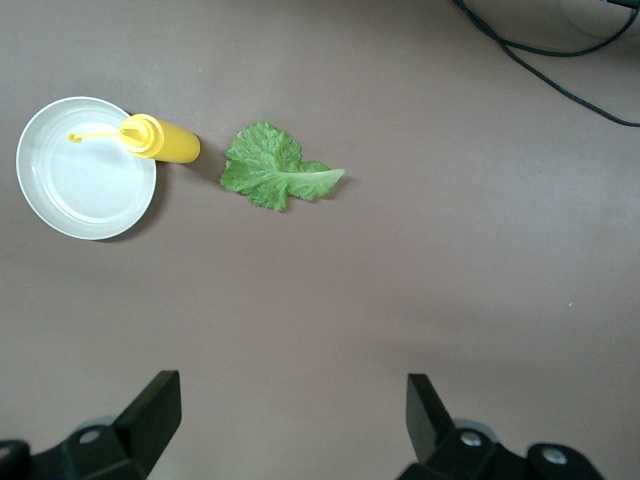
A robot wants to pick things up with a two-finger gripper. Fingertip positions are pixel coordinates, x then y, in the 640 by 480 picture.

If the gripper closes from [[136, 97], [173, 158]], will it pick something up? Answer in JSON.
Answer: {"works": false, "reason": "slips"}

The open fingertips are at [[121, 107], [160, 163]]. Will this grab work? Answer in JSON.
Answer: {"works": true}

